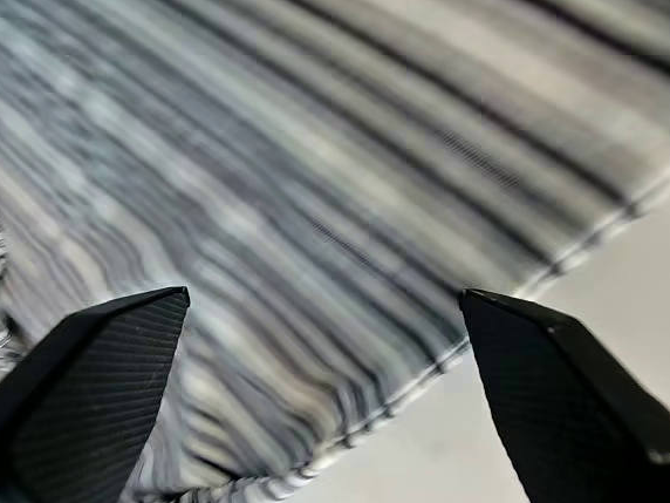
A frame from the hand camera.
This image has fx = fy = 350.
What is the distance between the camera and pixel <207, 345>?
0.144 metres

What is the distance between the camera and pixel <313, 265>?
0.121 metres

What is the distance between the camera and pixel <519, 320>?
0.071 metres

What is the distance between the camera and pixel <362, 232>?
0.113 metres

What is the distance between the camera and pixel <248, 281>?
0.133 metres

